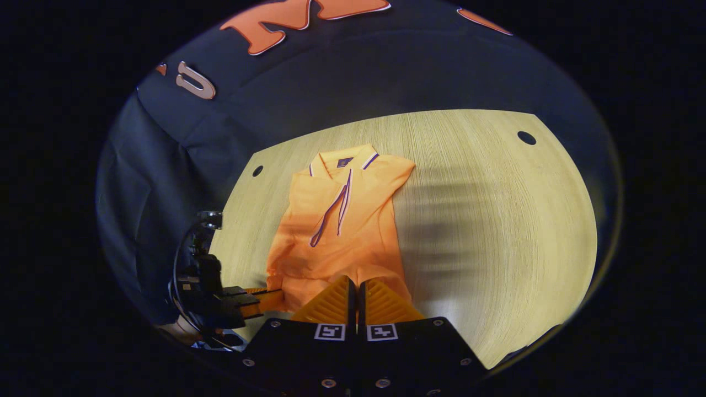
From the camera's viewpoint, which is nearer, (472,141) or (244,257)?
(472,141)

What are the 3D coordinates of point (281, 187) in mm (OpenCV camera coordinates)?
(-195, -49, 452)

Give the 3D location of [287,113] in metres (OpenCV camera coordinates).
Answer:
(-0.210, -0.322, 0.470)

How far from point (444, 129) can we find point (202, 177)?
1089mm

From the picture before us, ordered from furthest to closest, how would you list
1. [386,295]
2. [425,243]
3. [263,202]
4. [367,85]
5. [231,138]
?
[231,138] → [263,202] → [367,85] → [425,243] → [386,295]

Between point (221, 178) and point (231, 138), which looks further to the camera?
point (221, 178)

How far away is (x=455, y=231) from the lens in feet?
0.75

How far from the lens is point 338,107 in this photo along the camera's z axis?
440mm

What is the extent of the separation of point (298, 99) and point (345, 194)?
0.36 meters

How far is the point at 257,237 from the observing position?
380 mm

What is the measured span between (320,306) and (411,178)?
0.932ft

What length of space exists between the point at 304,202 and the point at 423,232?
243mm

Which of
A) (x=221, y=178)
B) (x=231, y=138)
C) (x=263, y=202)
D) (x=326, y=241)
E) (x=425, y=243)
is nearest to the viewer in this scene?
(x=425, y=243)

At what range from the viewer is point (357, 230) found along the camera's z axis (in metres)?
0.28

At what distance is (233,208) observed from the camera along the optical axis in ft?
1.68

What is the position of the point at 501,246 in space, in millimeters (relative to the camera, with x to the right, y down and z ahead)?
(214, 72, 184)

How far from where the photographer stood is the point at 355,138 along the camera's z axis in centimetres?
44.6

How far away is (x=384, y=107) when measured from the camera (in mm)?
425

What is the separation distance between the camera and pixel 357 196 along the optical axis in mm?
326

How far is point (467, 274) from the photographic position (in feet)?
0.61

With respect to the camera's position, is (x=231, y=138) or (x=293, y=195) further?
(x=231, y=138)

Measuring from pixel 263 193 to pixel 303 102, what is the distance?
0.33m

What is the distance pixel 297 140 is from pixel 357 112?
24.7 cm
